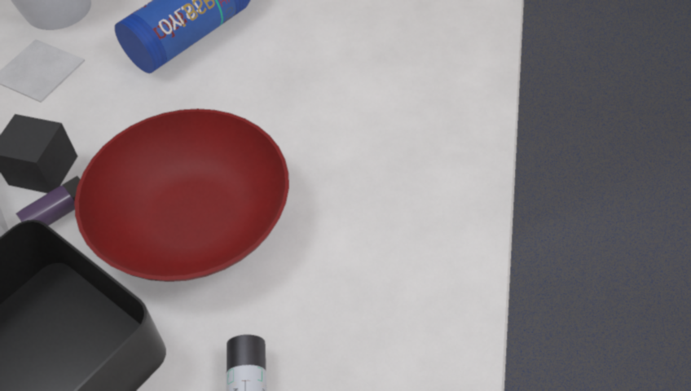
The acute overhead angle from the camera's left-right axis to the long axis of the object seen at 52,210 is 41 deg.
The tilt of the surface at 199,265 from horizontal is 33 deg.
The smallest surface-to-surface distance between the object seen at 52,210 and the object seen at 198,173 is 1.4 centimetres.
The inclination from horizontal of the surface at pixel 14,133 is 0 deg.
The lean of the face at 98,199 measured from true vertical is 38 deg.
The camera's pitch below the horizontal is 54 deg.
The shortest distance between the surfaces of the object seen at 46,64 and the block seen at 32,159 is 5.1 centimetres.
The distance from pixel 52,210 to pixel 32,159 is 4.1 centimetres.
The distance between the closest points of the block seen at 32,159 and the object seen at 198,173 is 3.7 centimetres.
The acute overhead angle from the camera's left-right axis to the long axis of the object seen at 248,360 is 85 deg.
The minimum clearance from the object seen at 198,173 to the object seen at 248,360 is 4.6 centimetres.
